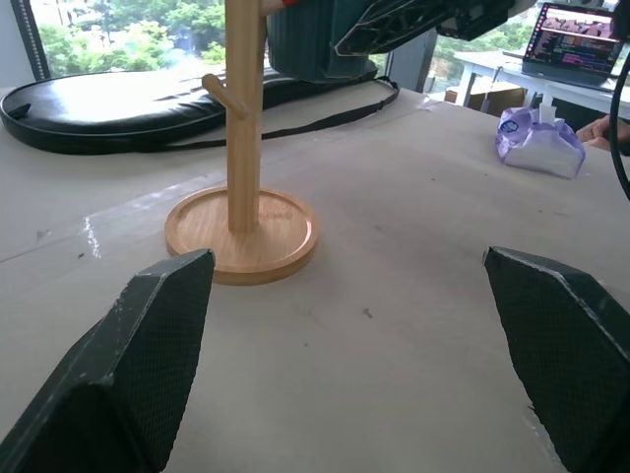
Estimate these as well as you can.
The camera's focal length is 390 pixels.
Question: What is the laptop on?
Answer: A white table

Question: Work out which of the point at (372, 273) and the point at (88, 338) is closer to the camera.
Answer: the point at (88, 338)

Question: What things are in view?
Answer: Wooden stand, black case, tissue pack, laptop, white table, gripper jaws, windows

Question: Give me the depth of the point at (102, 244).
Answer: 28.6 cm

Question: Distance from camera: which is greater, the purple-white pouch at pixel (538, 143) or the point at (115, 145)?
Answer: the purple-white pouch at pixel (538, 143)

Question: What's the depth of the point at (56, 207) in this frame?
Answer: 31.8 cm

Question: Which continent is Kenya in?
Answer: Kenya is in Africa.

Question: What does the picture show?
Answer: A gripper's two dark jaws face a wooden stand with a round base on a pale surface, with a black case, a tissue pack and a laptop farther back.

